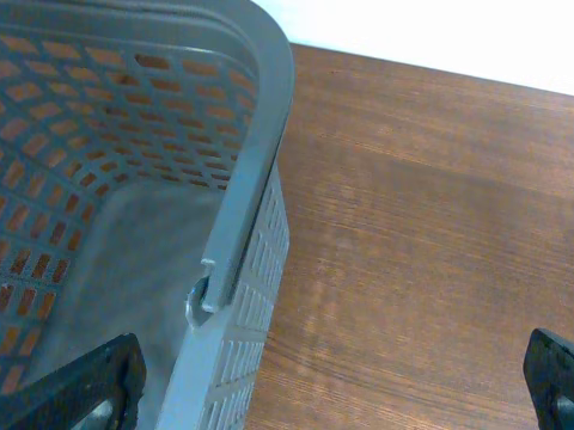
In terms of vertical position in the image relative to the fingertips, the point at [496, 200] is further up.
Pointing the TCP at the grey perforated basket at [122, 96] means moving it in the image up.
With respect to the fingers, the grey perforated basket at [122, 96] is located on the left.
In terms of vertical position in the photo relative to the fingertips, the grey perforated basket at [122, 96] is further up.
